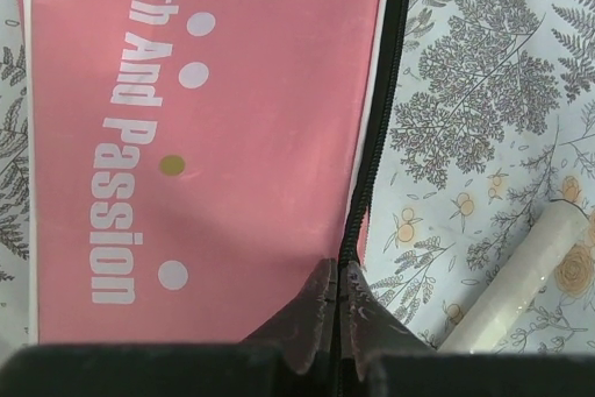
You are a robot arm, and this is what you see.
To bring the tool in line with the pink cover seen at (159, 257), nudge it left.
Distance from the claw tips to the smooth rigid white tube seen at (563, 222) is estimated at 20 cm.
